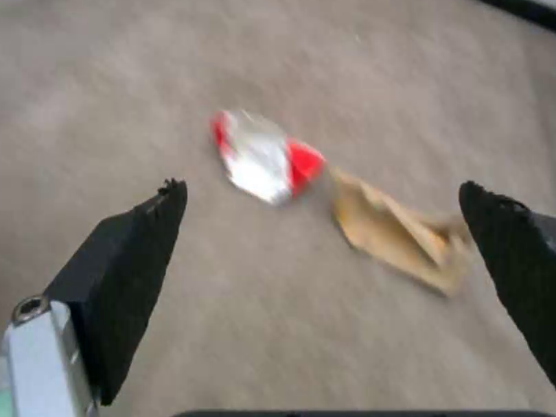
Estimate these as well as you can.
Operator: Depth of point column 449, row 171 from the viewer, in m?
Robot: 0.536
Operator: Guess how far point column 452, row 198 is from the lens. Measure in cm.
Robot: 50.1
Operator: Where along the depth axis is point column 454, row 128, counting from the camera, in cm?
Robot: 60.4
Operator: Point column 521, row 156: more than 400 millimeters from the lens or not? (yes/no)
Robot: Yes
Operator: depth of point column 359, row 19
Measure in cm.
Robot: 79.2
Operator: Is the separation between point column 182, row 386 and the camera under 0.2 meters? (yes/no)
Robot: No
